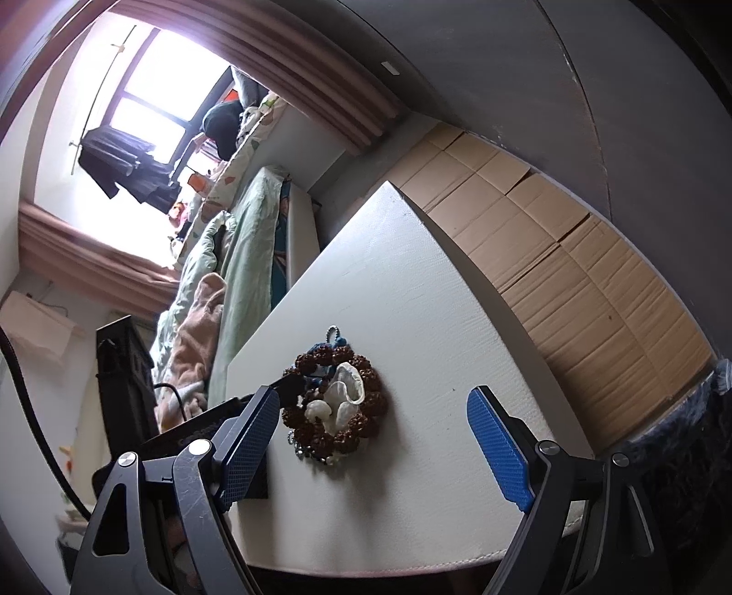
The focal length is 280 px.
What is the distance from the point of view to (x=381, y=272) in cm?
25.4

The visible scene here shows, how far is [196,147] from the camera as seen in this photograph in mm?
1321

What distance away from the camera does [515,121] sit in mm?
522

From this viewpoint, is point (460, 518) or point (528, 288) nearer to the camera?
point (460, 518)

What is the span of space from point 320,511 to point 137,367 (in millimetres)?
191

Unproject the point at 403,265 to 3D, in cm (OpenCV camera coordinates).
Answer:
(2.8, -4.2, 23.5)

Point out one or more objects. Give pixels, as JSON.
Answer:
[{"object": "brown bracelet", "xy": [367, 428]}]

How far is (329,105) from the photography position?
117.1cm

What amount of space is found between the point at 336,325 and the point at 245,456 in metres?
0.20

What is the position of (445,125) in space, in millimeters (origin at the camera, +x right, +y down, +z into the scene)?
(343, -872, 1048)

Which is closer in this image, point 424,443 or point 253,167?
point 424,443

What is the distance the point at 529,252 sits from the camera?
598mm

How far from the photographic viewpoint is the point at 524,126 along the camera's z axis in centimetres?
50.2

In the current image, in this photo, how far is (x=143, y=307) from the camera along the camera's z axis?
182.9 cm

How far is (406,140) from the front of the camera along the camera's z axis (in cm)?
123.7

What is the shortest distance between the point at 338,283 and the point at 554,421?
24.4 centimetres

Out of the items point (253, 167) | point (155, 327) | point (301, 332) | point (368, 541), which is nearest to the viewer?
point (368, 541)

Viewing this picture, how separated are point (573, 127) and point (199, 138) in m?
2.02
